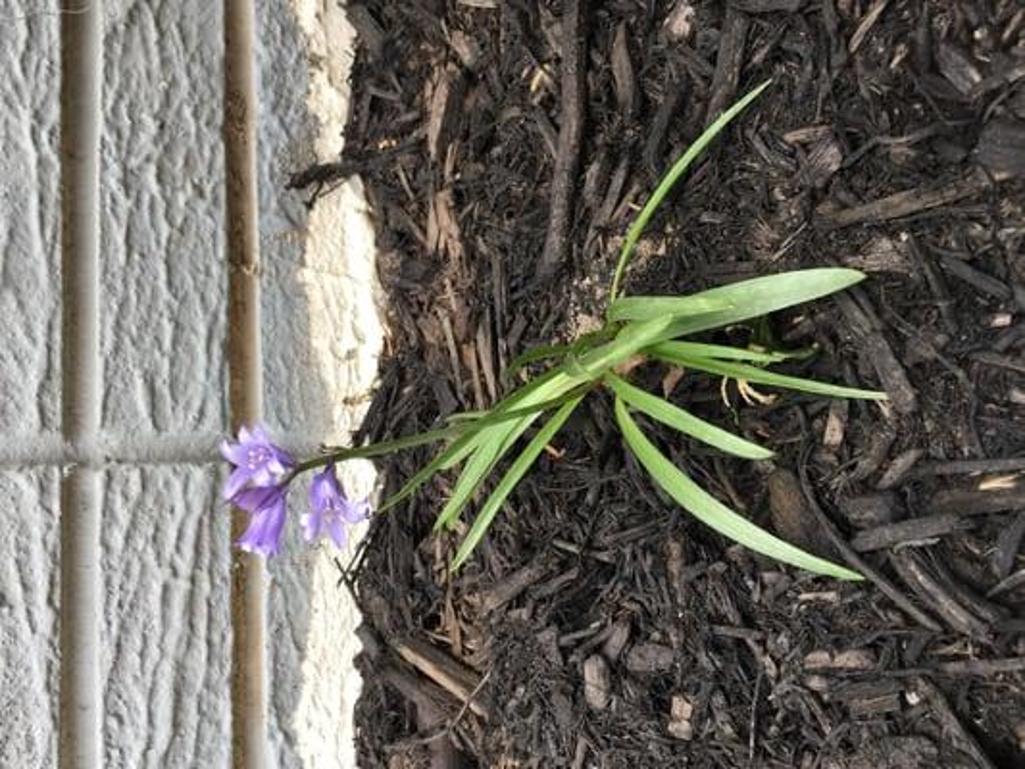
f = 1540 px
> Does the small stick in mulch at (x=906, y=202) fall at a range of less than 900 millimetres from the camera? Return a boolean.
true
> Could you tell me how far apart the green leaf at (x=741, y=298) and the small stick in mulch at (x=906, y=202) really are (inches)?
About 2.5 inches, straight-line.
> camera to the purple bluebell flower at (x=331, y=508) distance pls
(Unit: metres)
The depth is 0.570 metres.
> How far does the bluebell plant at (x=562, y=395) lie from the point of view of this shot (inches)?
About 22.3 inches from the camera.
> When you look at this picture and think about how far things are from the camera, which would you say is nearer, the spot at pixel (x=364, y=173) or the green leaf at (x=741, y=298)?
I'd say the green leaf at (x=741, y=298).
